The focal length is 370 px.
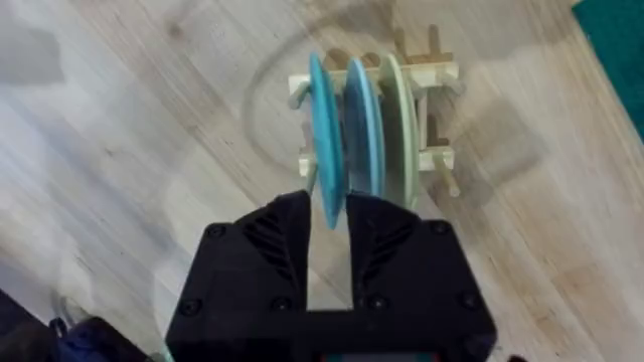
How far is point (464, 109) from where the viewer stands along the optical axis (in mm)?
293

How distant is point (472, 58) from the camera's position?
278mm

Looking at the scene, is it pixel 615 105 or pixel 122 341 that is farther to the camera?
pixel 122 341

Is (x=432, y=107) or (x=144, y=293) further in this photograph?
(x=144, y=293)

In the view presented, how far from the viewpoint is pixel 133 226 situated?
36.5cm

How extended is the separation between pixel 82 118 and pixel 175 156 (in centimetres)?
8.7

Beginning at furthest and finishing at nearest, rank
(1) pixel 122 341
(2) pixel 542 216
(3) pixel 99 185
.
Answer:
(1) pixel 122 341
(3) pixel 99 185
(2) pixel 542 216

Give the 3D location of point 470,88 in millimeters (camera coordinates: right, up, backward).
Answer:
(112, 68, -287)

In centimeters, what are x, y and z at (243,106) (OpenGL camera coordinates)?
(-7.0, 5.8, -30.7)

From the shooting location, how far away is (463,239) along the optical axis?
34.1cm

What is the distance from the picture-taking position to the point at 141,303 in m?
0.406

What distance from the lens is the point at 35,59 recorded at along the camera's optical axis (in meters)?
0.306

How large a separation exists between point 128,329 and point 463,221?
1.278 ft

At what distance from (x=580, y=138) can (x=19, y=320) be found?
0.609 metres

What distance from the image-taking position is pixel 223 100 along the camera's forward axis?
30.6 centimetres

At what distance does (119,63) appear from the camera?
301 millimetres

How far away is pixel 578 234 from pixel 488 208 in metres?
0.085

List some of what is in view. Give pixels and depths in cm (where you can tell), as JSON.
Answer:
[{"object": "cream plate", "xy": [399, 121]}, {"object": "pale blue plate", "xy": [362, 125]}, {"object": "turquoise plate", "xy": [324, 132]}, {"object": "dish rack", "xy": [435, 72], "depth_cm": 27.2}]
